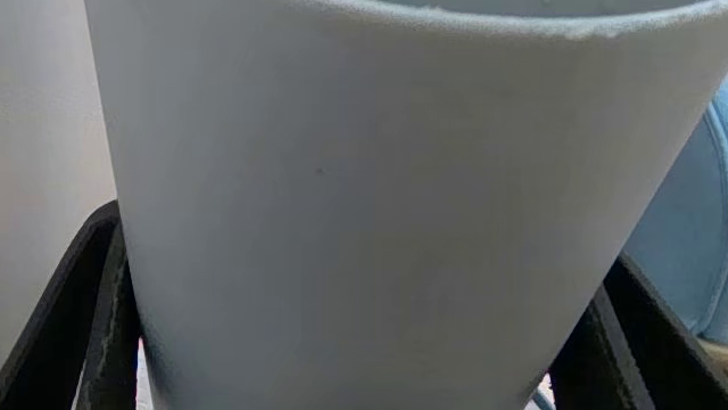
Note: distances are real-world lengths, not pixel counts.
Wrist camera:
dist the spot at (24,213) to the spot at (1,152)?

Straight line: 0.5 inches.

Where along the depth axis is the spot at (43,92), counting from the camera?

Around 4.6 inches.

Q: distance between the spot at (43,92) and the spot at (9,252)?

roughly 1.1 inches

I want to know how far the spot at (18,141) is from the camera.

Roughly 4.4 inches from the viewpoint.

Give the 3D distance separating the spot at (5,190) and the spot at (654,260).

Close to 25.1 inches.

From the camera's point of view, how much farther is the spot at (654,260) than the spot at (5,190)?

Around 21.9 inches deeper.

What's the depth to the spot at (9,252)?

Roughly 4.7 inches.

